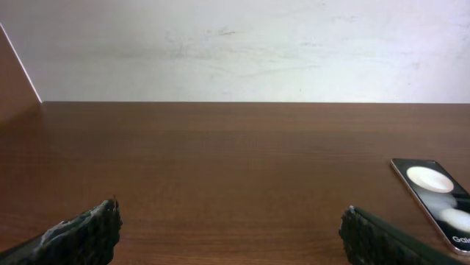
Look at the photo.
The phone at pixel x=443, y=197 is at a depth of 32.2 cm.
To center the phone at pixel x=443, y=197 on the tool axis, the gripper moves 28.4 cm to the right and 14.9 cm down.
